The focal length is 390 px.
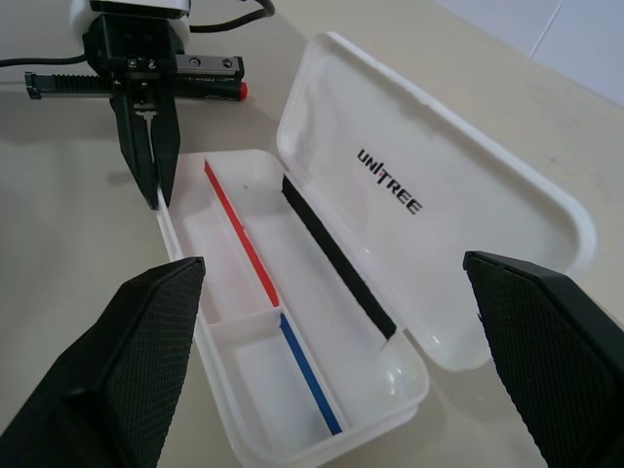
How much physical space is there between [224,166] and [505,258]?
8.43 inches

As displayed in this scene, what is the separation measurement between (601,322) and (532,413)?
22 millimetres

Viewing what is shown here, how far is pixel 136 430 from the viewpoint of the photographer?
0.06 m

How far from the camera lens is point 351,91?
0.708 ft

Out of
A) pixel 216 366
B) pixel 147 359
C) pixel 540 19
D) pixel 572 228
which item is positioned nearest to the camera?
pixel 147 359

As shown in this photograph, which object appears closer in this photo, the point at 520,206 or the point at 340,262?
the point at 520,206

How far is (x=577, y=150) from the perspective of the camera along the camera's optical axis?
1.328 feet

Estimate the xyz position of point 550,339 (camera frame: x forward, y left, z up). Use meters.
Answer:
(0.068, -0.043, -0.019)

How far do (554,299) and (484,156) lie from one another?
102mm

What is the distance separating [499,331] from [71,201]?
0.24m

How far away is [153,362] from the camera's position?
69mm

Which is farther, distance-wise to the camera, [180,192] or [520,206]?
[180,192]

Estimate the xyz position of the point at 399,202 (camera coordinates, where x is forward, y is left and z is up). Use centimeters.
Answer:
(19.6, -4.7, 1.7)

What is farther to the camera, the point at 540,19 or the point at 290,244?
the point at 540,19

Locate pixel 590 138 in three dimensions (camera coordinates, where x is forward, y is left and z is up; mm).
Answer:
(428, -318, 108)

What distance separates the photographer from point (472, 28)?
0.65 m

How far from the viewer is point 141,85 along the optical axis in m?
0.23

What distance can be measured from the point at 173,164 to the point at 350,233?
11.6cm

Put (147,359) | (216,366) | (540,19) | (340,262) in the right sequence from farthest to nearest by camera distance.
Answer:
(540,19) → (340,262) → (216,366) → (147,359)

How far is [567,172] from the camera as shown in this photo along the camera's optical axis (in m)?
0.37

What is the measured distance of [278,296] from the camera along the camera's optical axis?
0.21 metres

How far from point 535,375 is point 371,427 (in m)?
0.12

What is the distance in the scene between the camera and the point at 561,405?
6.5 cm
